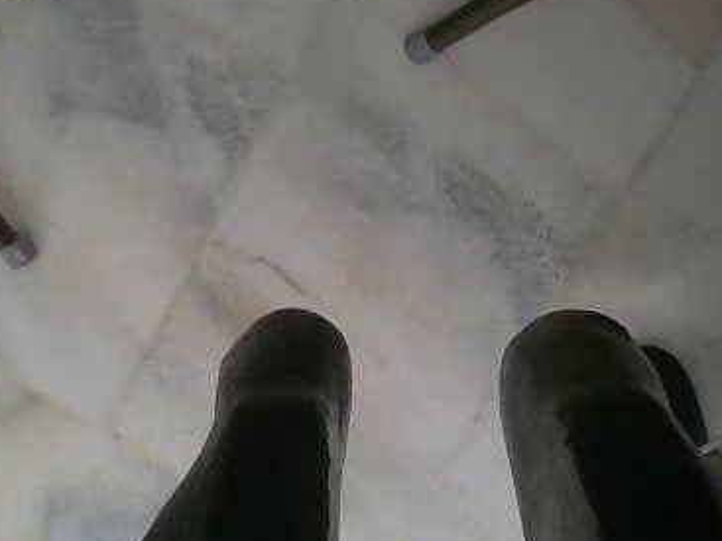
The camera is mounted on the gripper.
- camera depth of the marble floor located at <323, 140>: 27.0 inches
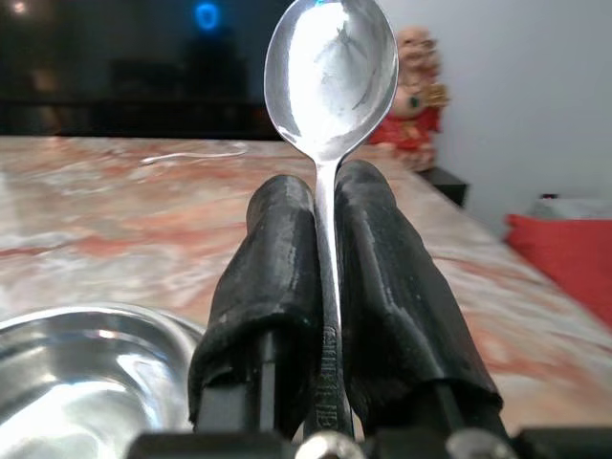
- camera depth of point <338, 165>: 4.3 inches
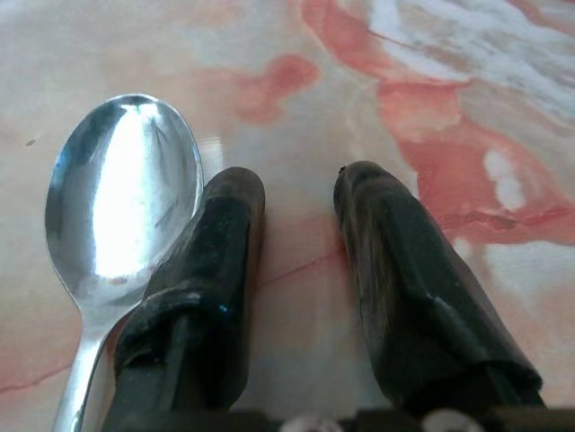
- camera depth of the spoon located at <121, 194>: 4.2 inches
